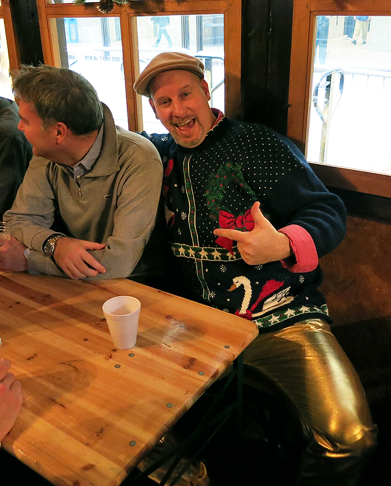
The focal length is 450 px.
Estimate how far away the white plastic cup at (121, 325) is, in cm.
116.0
